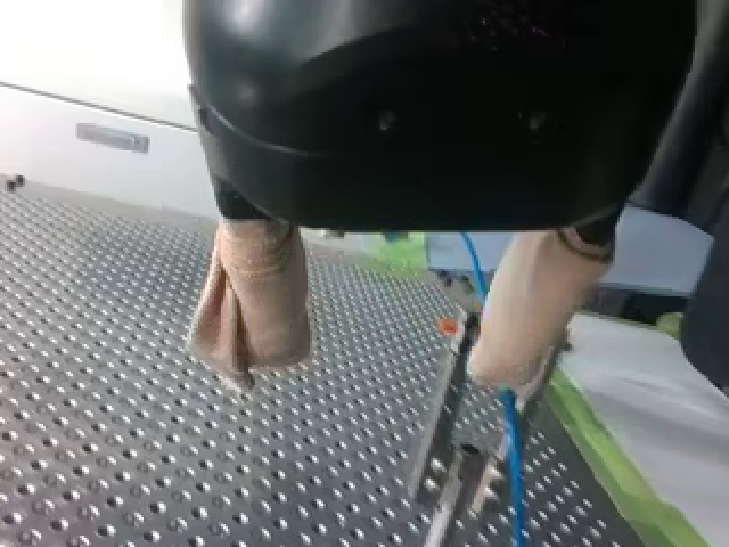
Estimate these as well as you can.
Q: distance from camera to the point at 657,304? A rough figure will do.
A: 98cm.
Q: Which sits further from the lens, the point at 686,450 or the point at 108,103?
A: The point at 108,103.
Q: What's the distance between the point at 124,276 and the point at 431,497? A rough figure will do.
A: 45cm.
